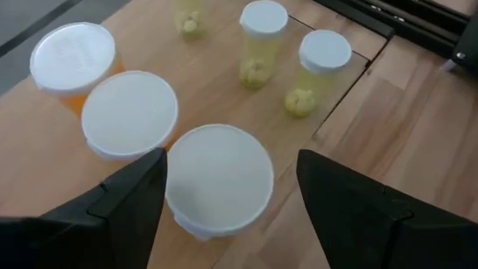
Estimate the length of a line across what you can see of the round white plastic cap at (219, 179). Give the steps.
Real span ≈ 4.4 cm
Edges: (219, 124), (219, 236)
Span in the image = 236 - 124 = 112 px
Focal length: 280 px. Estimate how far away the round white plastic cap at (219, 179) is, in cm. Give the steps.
Distance from the camera = focal length · real span / span in the image = 280 · 4.4 / 112 = 11.0 cm
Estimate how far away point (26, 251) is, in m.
0.035
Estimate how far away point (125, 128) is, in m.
0.124
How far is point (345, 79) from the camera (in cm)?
21.3
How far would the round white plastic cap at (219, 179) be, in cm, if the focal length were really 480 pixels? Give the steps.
Distance from the camera = focal length · real span / span in the image = 480 · 4.4 / 112 = 18.9 cm
